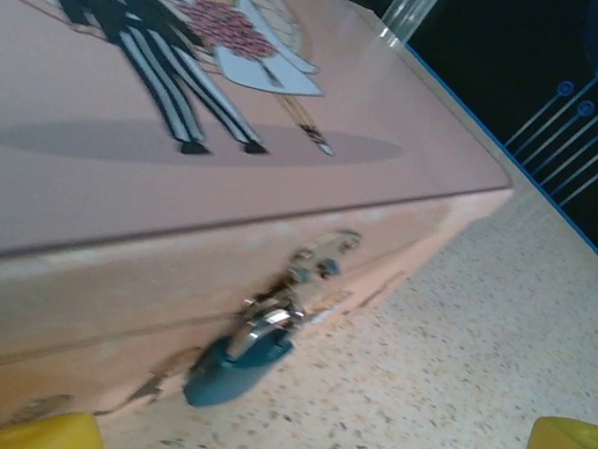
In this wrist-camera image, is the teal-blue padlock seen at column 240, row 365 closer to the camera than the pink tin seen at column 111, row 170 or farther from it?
Farther
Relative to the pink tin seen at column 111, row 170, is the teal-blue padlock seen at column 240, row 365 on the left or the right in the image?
Right
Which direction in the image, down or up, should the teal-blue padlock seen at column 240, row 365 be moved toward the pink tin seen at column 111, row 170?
Up
